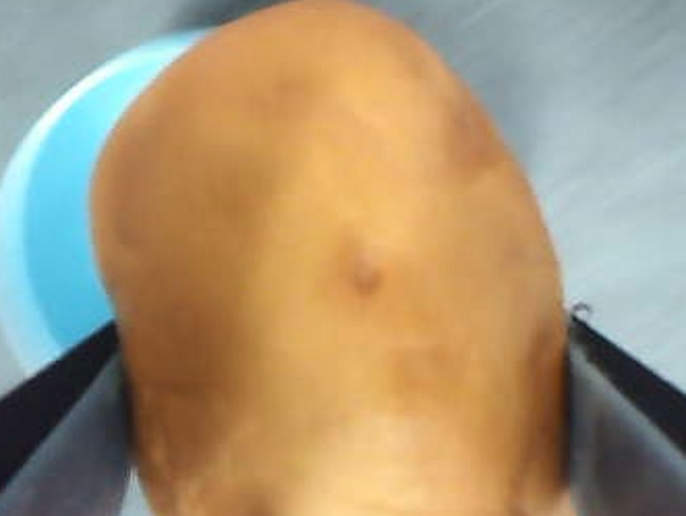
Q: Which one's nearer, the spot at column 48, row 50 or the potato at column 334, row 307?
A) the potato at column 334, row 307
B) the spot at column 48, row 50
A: A
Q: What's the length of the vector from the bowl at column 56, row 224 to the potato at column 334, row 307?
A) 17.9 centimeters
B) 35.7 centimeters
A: A
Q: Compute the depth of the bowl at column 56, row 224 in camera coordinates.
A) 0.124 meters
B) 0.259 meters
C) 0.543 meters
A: B
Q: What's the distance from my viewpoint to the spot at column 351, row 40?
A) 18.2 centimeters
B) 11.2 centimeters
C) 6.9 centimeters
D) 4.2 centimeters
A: B
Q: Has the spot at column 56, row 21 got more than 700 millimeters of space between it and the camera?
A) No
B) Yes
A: A
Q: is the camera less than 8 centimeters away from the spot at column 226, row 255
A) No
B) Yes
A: A
